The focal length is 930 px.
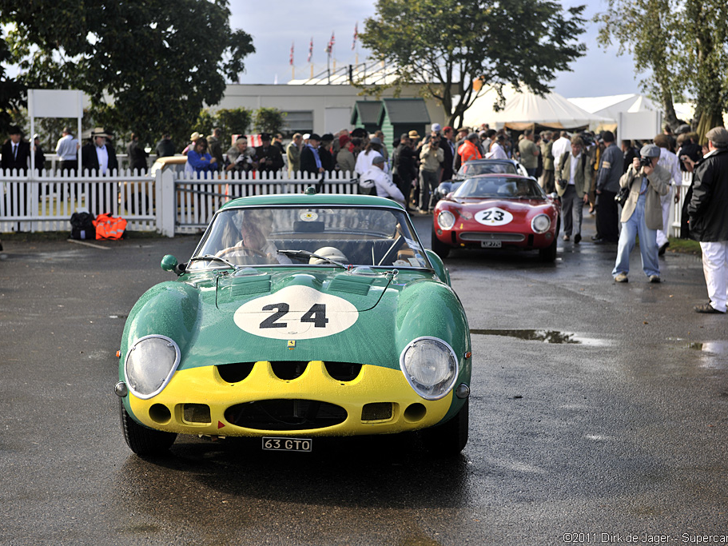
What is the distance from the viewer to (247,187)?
18.1 meters

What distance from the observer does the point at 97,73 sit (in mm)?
25225

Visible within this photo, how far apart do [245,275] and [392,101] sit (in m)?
38.1

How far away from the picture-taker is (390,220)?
6.16 metres

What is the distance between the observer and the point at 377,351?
176 inches

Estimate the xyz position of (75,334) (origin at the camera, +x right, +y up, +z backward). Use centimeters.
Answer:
(-259, -55, -829)

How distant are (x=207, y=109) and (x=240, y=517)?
168 feet

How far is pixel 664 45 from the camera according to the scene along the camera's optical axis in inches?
948

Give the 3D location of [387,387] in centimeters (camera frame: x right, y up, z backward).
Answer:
(11, -53, -431)

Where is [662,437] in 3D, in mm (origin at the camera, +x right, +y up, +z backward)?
(1707, -941, -5330)

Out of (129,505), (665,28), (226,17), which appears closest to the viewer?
(129,505)

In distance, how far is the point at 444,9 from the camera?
4301cm

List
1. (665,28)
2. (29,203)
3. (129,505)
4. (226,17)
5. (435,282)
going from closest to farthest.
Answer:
1. (129,505)
2. (435,282)
3. (29,203)
4. (665,28)
5. (226,17)

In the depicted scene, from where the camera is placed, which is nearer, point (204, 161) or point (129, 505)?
point (129, 505)

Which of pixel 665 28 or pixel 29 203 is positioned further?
pixel 665 28

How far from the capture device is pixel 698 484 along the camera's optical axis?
4520 mm

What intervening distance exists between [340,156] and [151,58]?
8258mm

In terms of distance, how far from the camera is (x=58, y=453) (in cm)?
490

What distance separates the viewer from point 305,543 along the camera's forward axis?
373 centimetres

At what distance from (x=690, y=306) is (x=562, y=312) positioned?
1.53 m

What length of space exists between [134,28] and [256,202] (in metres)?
20.7

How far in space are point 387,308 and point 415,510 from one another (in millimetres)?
1143

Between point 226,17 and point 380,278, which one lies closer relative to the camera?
point 380,278
